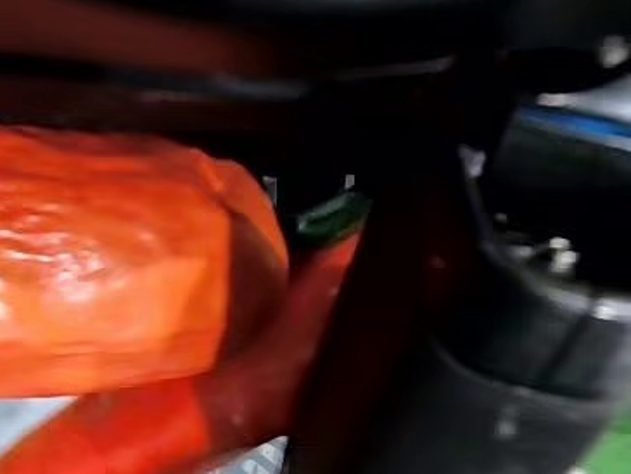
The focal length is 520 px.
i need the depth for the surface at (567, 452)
Roughly 59 mm.
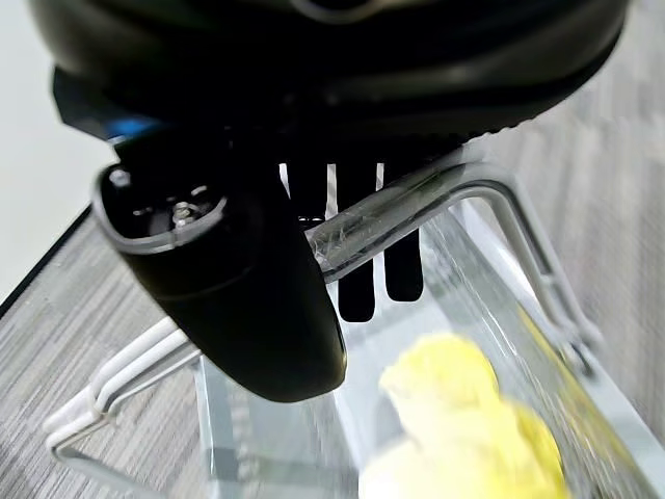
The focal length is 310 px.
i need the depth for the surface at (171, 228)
Roughly 58 mm.
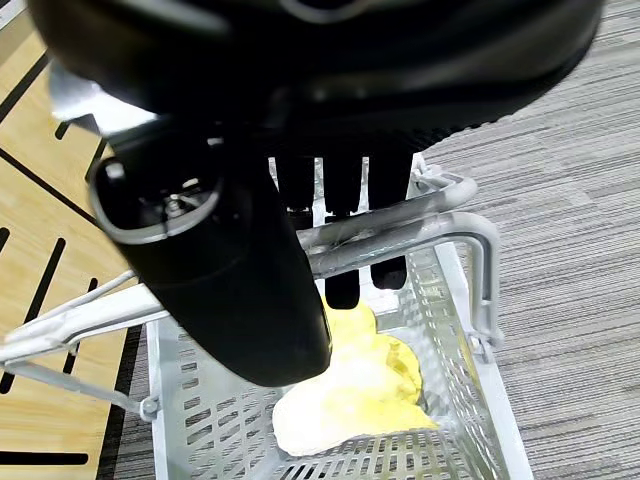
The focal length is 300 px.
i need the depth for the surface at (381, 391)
Roughly 358 mm.
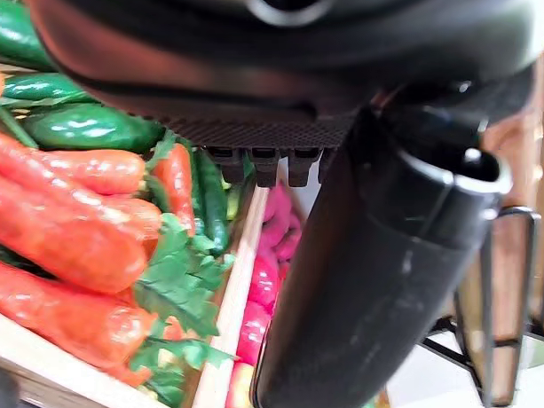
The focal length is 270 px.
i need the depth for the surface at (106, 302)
Roughly 173 mm.
